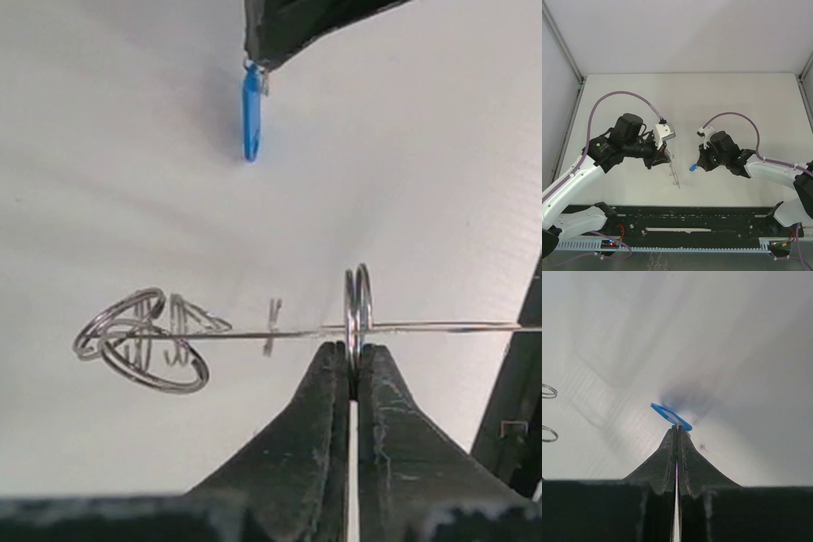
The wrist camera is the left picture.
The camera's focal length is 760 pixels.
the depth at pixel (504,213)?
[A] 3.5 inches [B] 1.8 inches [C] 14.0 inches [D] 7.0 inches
C

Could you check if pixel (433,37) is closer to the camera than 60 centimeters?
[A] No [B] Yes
B

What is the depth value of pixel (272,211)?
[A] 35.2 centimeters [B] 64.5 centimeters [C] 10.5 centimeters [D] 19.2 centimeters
A

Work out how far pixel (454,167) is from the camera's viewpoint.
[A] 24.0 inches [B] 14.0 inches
B

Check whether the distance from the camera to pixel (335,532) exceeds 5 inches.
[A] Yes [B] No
B

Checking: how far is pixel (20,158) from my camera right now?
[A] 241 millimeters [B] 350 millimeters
B

